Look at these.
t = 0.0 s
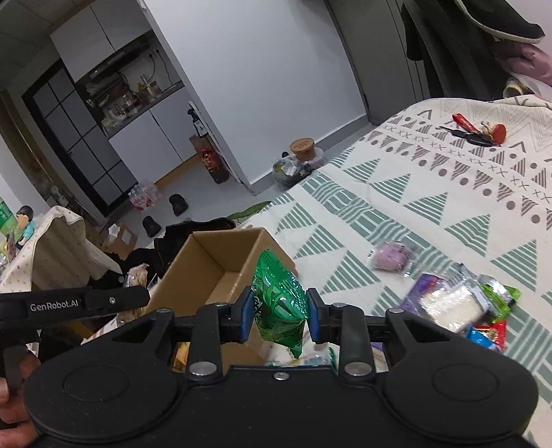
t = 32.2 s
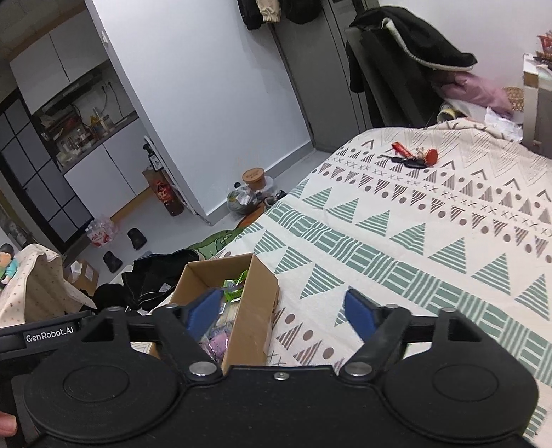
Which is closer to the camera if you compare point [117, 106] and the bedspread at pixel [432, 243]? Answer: The bedspread at pixel [432, 243].
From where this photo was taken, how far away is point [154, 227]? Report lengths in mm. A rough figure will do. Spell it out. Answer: One thousand nine hundred three millimetres.
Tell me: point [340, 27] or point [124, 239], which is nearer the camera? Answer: Point [340, 27].
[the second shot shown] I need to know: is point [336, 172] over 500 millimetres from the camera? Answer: Yep.
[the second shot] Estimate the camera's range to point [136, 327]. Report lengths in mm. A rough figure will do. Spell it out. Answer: Seventy-nine millimetres.
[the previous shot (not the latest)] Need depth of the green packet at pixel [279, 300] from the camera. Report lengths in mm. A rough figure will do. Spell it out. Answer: One hundred twenty-six millimetres.
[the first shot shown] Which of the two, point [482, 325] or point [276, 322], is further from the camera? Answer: Point [482, 325].
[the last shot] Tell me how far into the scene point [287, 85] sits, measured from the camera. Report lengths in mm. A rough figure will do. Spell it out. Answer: One thousand six hundred eleven millimetres.
